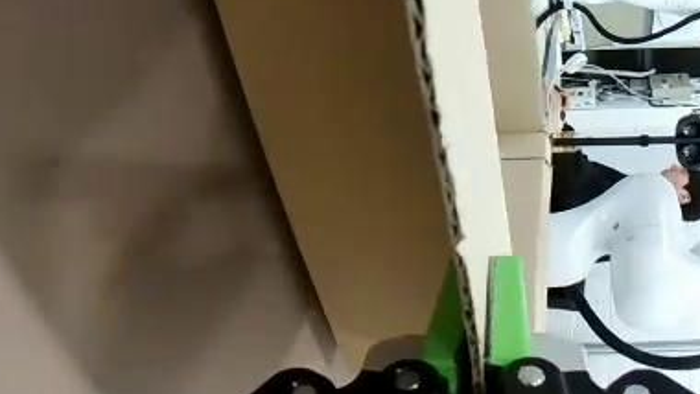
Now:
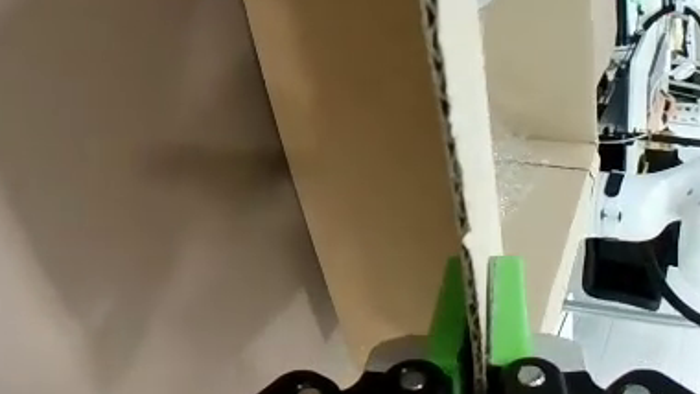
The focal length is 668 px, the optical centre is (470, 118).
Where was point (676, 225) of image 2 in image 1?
[605, 260]
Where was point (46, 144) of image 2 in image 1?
out of view
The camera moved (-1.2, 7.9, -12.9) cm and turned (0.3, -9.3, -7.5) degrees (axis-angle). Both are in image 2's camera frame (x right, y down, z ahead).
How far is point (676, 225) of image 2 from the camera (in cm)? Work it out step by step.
Same point in image 1: (605, 260)
Lens distortion: too large to triangulate
Depth by eye ≈ 105.7 cm
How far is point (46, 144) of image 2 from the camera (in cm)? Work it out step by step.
Same point in image 1: out of view, so can't triangulate
Depth by eye ≈ 18.1 cm
